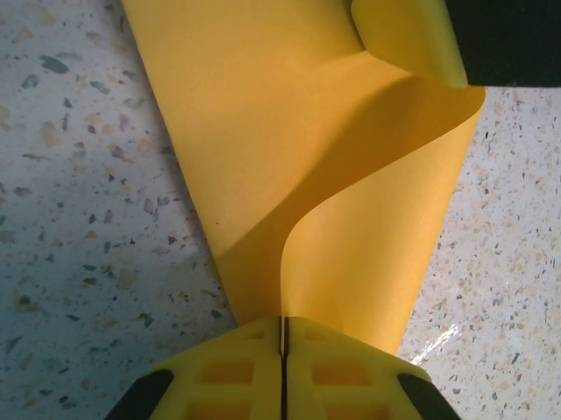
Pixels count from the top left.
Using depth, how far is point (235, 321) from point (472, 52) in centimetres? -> 8.3 cm or so.
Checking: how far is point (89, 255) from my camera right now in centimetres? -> 7.8 cm or so.
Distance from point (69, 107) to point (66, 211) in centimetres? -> Straight line: 2.3 cm.
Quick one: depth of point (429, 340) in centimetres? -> It's 12.0 cm away.
